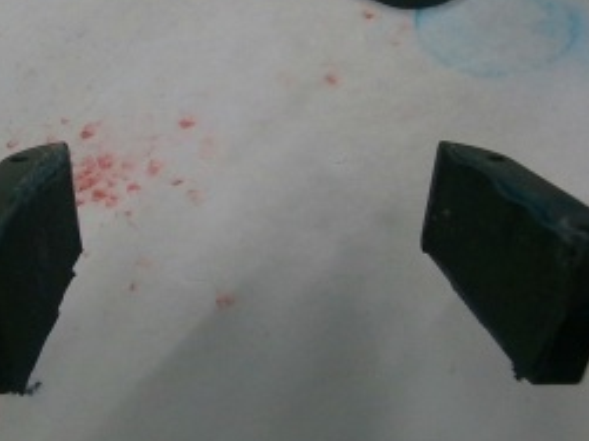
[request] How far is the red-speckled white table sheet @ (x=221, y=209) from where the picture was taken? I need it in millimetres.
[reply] 137 mm.
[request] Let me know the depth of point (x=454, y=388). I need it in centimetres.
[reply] 11.4 cm.
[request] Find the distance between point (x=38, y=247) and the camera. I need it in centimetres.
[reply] 8.4 cm.
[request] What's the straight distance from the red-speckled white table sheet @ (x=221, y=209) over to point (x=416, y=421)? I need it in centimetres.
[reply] 6.9 cm.
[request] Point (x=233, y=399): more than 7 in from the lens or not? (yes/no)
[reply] No.
